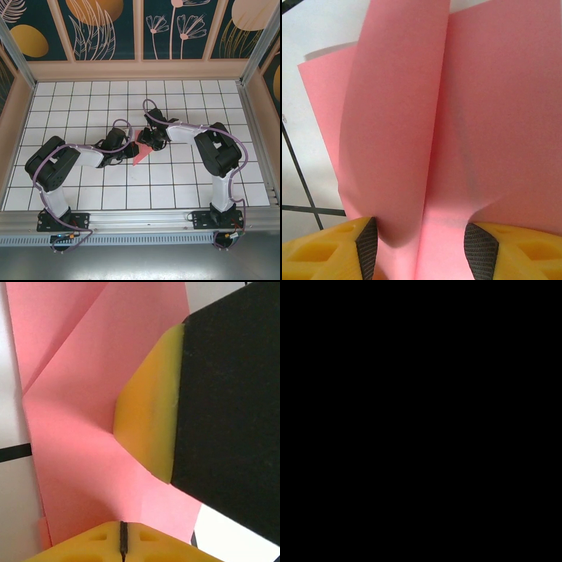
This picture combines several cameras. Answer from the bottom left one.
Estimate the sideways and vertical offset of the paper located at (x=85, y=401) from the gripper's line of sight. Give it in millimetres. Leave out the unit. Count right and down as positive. (-14, -37)
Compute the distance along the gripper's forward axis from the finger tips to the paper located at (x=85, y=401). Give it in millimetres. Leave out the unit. 27
